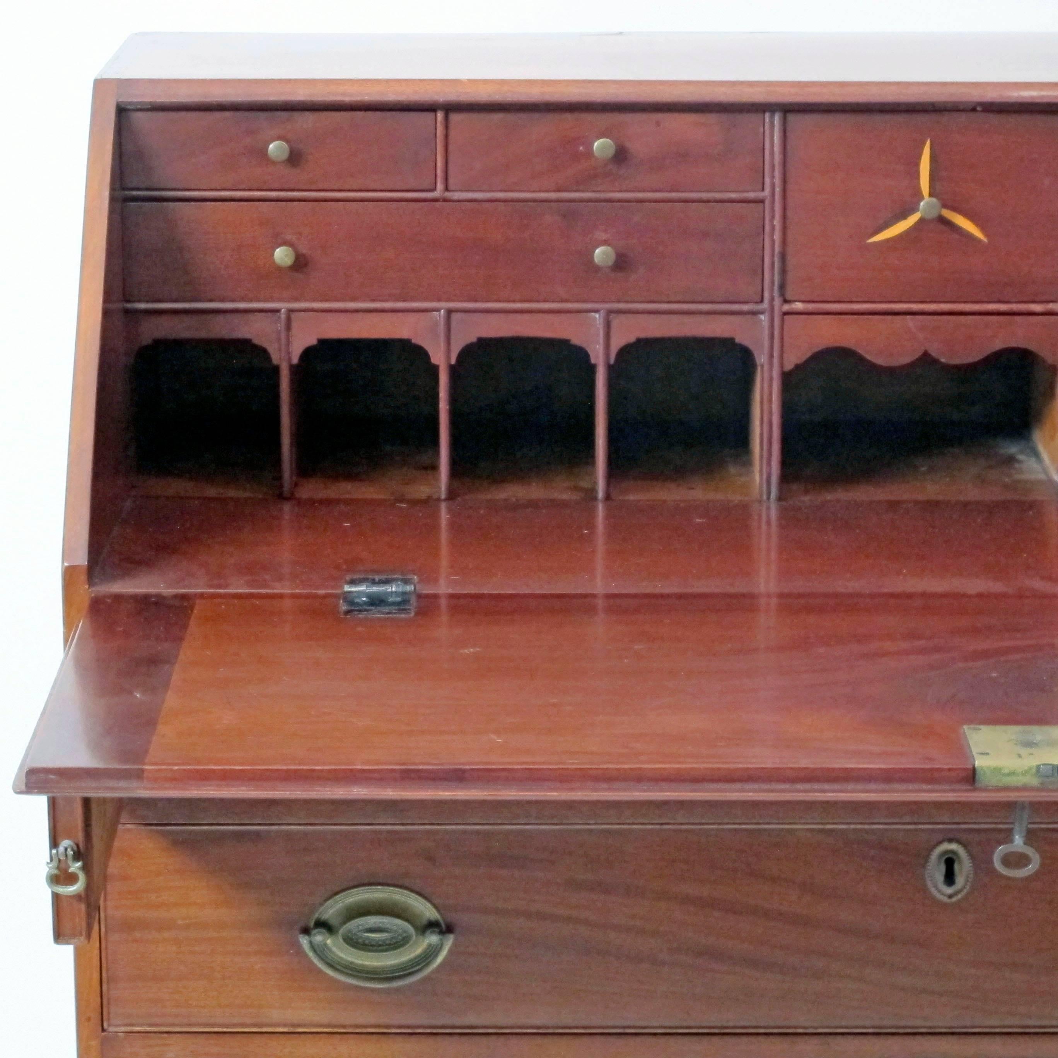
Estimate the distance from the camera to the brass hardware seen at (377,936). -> Maybe 1.37 m.
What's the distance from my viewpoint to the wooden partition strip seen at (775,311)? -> The depth is 1.53 m.
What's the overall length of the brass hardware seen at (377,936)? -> Around 0.08 m, longest side.
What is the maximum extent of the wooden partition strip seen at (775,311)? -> It comes to about 0.23 m.
